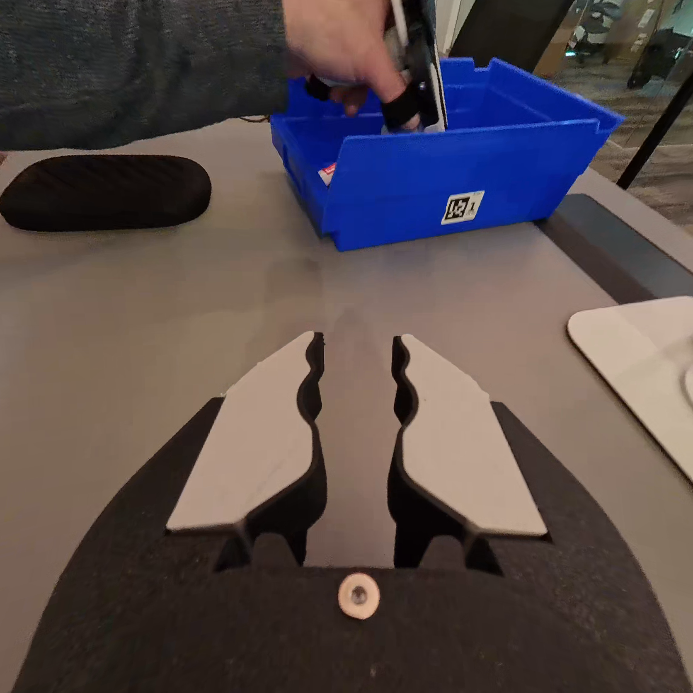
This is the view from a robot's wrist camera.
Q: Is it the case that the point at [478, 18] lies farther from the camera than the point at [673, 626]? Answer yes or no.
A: yes
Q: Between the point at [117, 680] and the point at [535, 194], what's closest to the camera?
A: point at [117, 680]
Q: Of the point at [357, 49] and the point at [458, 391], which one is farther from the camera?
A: point at [357, 49]
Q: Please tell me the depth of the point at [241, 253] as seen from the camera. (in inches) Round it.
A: 13
